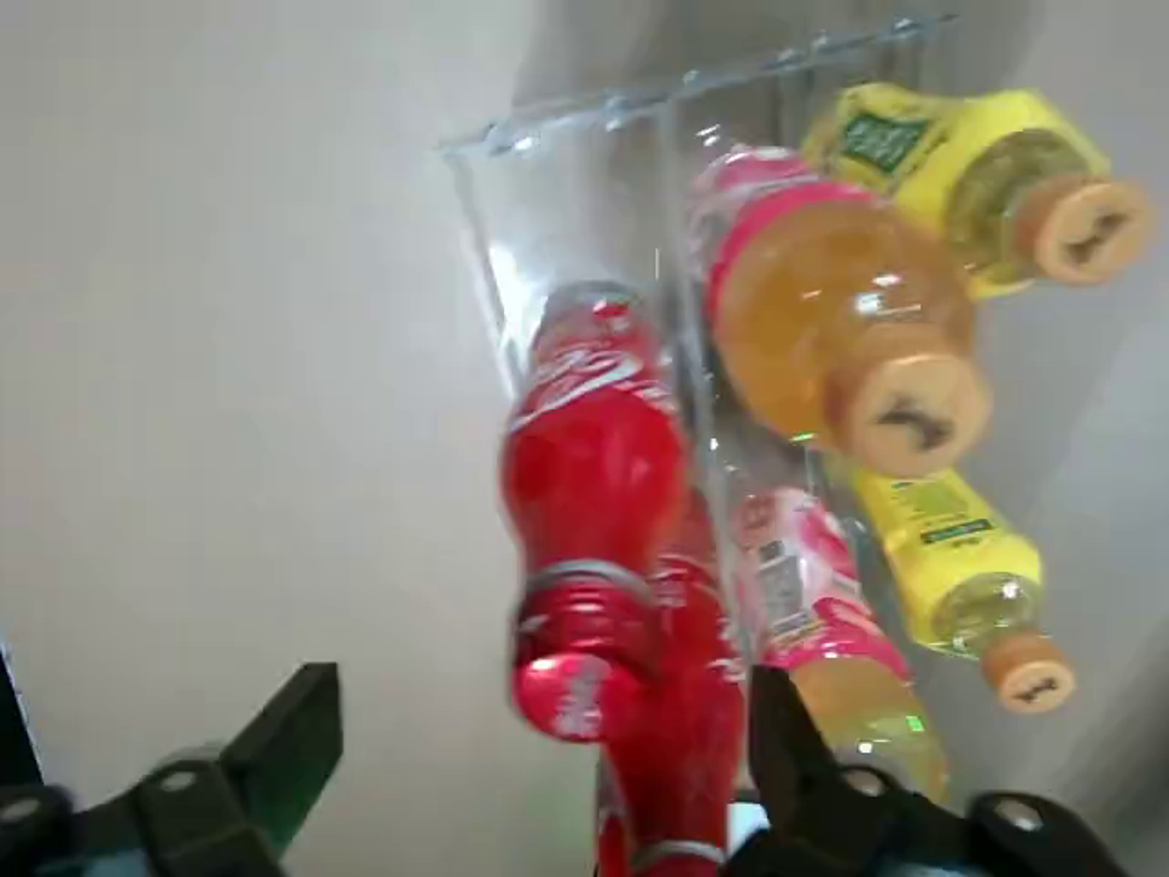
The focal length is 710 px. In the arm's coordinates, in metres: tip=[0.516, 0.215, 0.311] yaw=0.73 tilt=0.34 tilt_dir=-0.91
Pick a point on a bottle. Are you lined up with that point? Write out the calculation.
Bottle: at (837, 311)
Going straight down, the gripper lands at: (593, 301)
Gap right in the image ≈ 0.066 m
Gap up in the image ≈ 0.070 m
Image right, in the arm's axes = (cos(yaw), sin(yaw)) = (cos(0.73), sin(0.73)) = (0.745, 0.667)
Image up, in the arm's axes = (-sin(yaw), cos(yaw)) = (-0.667, 0.745)
Move = gap right · image right + gap up · image up = 0.066 · (0.745, 0.667) + 0.070 · (-0.667, 0.745) = (0.002, 0.096) m
Target = tip + move = (0.516, 0.215) + (0.002, 0.096) = (0.518, 0.311) m
Length of the move = √(0.002² + 0.096²) = 0.096 m
Lined up (within 0.02 m)? 0.096 ≥ 0.02, so no
